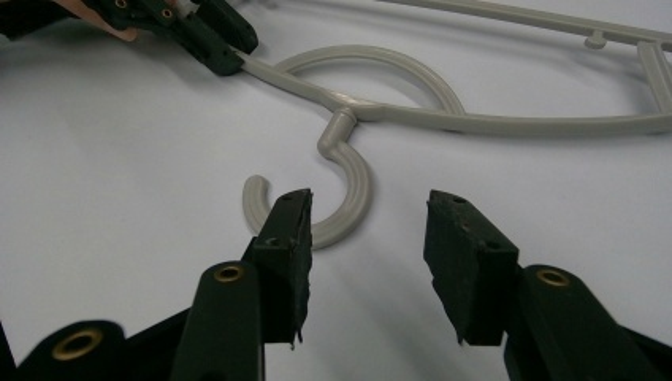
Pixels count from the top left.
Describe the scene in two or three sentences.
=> A grey clothes hanger lies on a plain white surface, with its curved hook toward the camera. Two black gripper fingers reach in from the bottom of the view. Another black gripper is at the upper left, by one arm of the hanger.
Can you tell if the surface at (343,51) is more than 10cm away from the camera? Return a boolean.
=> true
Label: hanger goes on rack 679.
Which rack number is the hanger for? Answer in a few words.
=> Rack 679
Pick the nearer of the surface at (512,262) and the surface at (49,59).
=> surface at (512,262)
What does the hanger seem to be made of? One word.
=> Plastic
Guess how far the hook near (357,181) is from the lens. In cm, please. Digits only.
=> 17.7
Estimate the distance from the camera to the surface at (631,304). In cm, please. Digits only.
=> 13.8
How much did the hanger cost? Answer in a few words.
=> Can't tell from the photo.
